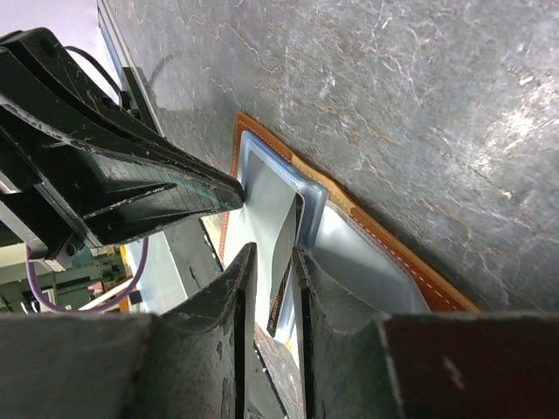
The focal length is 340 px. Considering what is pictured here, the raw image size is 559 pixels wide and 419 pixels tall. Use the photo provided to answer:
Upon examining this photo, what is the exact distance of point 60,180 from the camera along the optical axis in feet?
0.53

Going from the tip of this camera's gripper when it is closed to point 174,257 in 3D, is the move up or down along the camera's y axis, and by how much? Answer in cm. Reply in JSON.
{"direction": "down", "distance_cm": 3.5}

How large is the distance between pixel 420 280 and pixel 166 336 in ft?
0.29

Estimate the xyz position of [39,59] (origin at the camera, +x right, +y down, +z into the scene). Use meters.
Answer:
(-0.104, -0.066, 0.148)

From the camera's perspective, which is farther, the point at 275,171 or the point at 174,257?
the point at 174,257

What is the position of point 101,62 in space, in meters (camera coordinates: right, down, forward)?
(-0.307, -0.258, 0.589)

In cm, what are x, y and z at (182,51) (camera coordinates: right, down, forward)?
(-7.2, -12.0, 25.5)

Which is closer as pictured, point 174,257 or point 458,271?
point 458,271

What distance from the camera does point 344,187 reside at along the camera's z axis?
13.2 cm

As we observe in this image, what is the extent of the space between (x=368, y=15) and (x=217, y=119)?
0.13m

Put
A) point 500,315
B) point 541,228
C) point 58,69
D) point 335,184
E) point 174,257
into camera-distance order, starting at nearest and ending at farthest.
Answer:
point 500,315
point 541,228
point 335,184
point 58,69
point 174,257

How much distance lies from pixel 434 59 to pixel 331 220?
2.49 inches

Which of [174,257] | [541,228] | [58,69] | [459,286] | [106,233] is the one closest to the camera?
[541,228]

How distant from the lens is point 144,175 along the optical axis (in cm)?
17.0

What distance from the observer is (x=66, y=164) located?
0.16 meters

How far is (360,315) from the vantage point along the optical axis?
7.4 centimetres

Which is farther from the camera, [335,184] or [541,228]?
[335,184]

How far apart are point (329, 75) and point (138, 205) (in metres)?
0.12

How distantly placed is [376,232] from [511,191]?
0.04 metres

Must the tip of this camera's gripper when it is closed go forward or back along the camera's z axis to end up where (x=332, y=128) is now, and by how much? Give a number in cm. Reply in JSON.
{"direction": "back", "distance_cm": 1.8}

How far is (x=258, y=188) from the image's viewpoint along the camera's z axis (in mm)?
177

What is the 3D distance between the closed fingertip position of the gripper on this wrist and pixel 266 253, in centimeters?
3.0

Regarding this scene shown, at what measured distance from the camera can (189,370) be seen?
0.05 m

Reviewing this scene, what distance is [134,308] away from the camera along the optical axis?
73.7cm

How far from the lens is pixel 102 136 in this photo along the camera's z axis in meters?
0.15

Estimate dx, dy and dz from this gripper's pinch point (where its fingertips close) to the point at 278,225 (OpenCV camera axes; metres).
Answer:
(0.002, -0.011, 0.013)

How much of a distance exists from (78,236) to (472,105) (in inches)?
7.39
